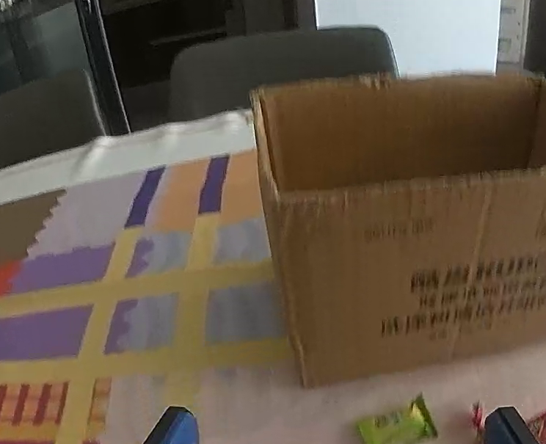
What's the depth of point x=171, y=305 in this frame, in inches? approximately 14 inches
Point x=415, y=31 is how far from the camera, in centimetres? approximately 130 centimetres
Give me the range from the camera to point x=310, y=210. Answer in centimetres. approximately 19 centimetres
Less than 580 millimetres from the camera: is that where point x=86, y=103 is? no
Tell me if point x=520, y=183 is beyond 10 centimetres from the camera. yes
